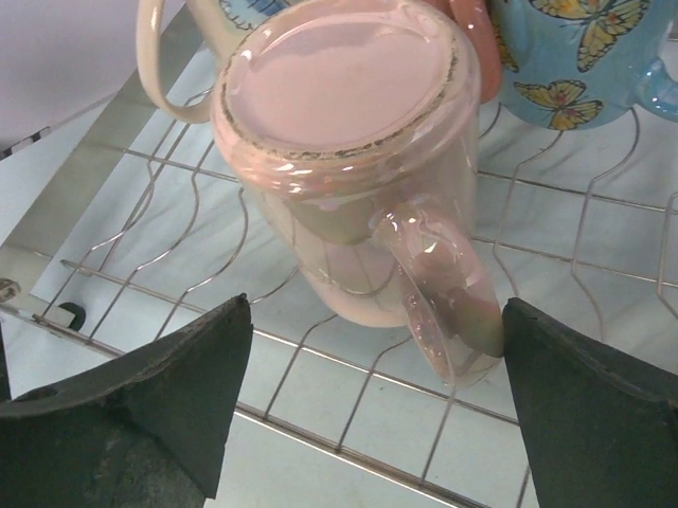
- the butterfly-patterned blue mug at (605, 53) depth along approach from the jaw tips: 0.115 m
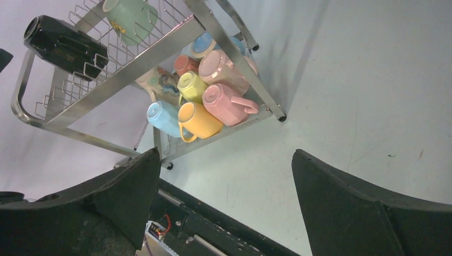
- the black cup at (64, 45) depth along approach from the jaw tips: 0.279 m
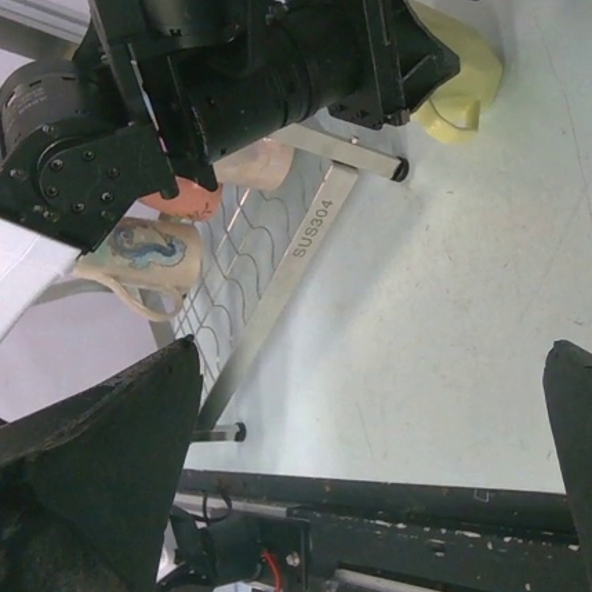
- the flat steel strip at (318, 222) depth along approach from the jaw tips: 0.305 m
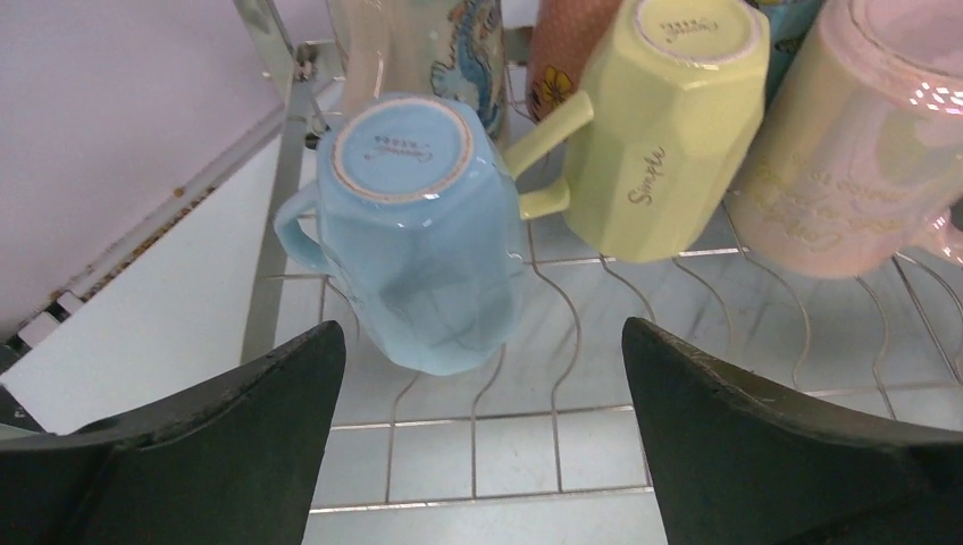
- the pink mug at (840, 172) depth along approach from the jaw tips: 0.078 m
